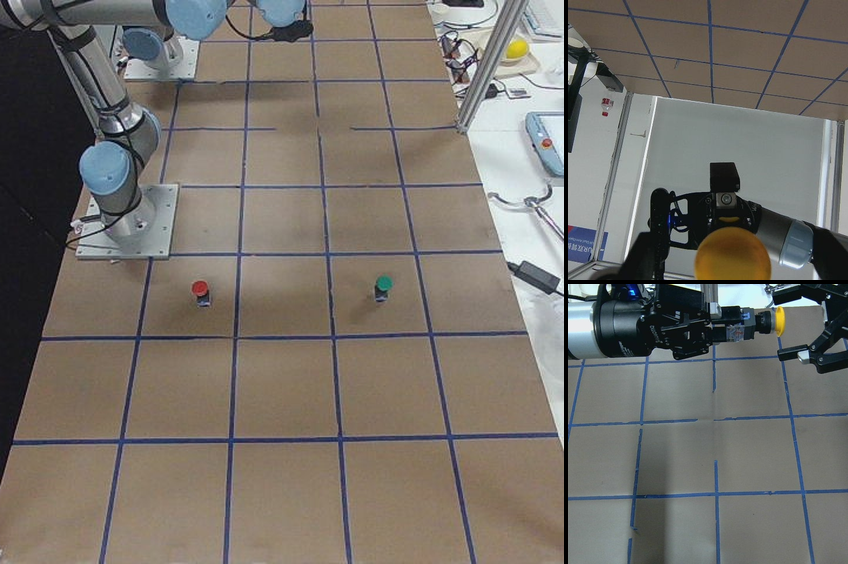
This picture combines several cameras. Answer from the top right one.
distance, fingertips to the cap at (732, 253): 0.076 m
